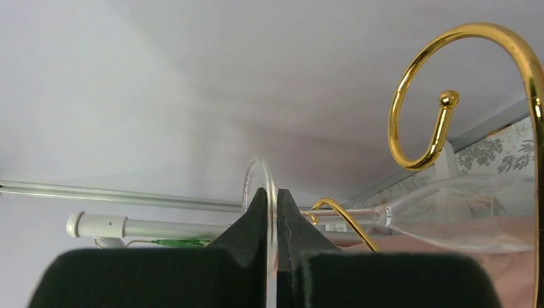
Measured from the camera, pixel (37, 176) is 76.3 cm away.
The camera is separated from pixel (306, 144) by 57.2 cm.
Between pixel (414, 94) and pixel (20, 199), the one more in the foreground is pixel (414, 94).
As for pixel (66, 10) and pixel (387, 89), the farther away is pixel (387, 89).
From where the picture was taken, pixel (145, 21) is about 32.7 cm away.
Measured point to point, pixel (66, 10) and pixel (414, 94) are 43.3 cm apart.
